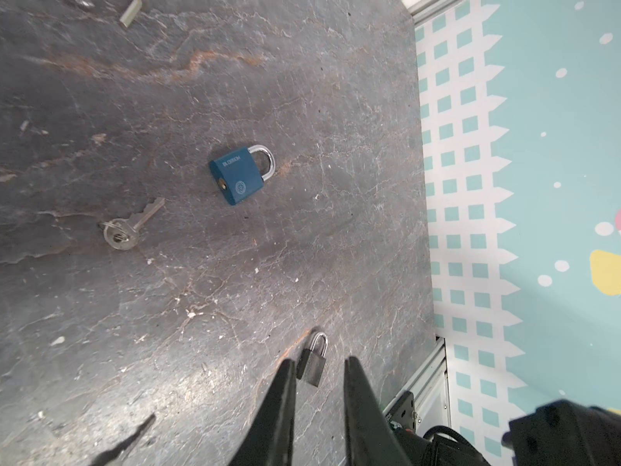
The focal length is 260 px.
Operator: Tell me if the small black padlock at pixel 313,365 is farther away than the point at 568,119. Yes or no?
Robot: No
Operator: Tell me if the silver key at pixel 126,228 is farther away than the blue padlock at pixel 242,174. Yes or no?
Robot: No
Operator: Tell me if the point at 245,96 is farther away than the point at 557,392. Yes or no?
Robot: No
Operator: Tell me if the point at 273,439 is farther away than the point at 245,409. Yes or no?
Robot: No
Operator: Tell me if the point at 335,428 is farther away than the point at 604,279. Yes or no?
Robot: No
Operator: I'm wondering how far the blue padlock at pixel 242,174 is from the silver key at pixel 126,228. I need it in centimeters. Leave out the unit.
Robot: 9.1
